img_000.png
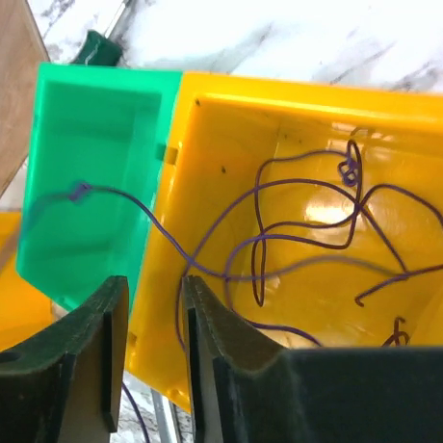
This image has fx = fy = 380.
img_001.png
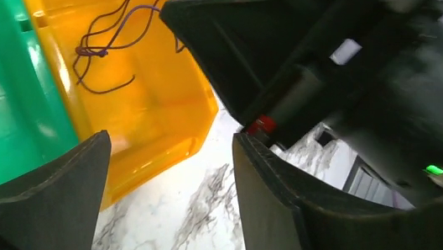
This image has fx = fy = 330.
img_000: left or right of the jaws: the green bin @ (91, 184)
left
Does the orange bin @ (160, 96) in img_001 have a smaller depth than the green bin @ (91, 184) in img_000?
no
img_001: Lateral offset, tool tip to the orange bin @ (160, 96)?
left: 0.021 metres
